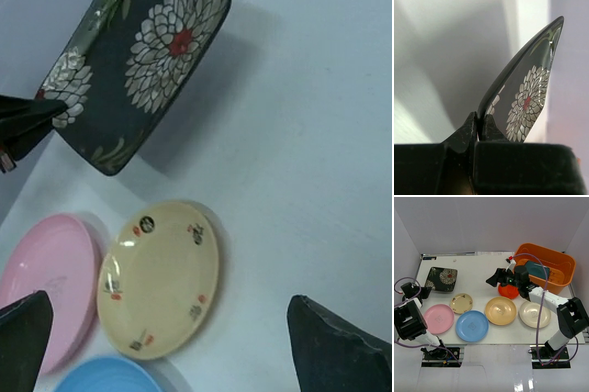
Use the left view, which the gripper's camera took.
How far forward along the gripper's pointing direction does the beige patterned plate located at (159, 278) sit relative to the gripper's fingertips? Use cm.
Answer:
16 centimeters
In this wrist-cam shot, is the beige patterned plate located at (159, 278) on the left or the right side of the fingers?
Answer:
Left
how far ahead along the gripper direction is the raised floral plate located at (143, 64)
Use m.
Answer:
0.33 meters
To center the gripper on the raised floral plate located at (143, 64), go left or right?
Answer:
Left
